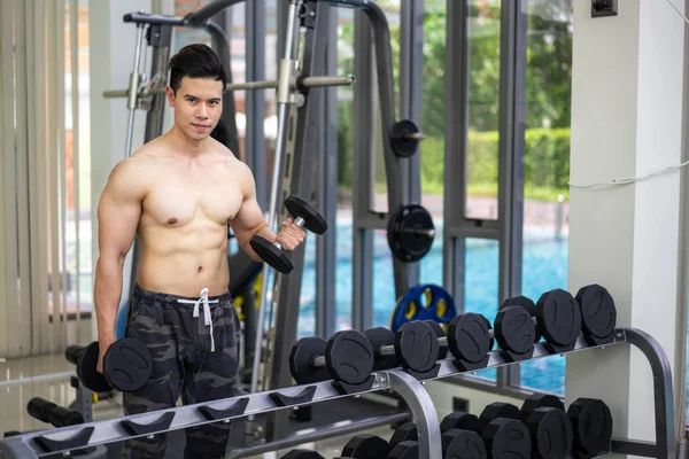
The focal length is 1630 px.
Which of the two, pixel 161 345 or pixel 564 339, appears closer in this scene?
pixel 161 345

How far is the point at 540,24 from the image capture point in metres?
6.35

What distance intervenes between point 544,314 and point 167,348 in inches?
45.2

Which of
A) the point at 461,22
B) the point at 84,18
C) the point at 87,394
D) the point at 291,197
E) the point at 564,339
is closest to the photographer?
the point at 291,197

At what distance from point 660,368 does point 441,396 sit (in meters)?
2.41

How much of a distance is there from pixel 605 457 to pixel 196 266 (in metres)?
1.71

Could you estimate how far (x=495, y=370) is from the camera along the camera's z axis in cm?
675

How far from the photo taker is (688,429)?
16.8 ft

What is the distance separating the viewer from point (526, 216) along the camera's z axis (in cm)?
653

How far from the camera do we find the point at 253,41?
337 inches

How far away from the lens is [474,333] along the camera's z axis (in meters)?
4.20

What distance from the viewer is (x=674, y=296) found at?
5.05 meters

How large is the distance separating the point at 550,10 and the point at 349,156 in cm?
190

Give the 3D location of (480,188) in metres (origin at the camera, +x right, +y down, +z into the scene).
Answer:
(0.57, -0.17, 6.81)

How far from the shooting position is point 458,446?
413 centimetres

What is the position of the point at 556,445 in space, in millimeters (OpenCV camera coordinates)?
(602, 616, 4635)

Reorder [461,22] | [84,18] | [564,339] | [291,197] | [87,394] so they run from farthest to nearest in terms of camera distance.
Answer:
1. [84,18]
2. [461,22]
3. [87,394]
4. [564,339]
5. [291,197]

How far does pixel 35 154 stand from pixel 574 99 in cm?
430

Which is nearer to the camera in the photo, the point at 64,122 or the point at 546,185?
the point at 546,185

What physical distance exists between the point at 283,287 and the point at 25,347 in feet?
9.04

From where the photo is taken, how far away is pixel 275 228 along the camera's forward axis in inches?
242

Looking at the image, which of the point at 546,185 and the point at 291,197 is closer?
the point at 291,197

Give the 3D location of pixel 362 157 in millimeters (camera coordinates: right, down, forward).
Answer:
(84, -338, 7683)
